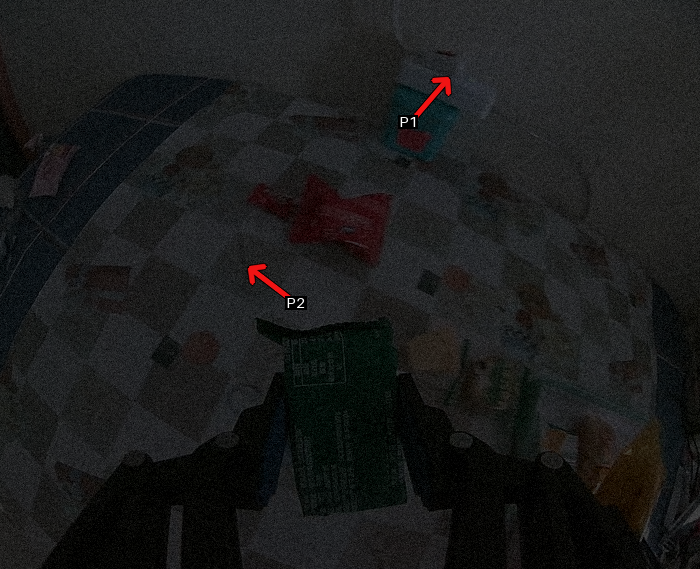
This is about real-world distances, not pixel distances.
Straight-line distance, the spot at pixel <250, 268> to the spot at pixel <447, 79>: 286 mm.
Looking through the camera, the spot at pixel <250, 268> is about 266 mm away.
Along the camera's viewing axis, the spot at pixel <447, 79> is 278 mm out.
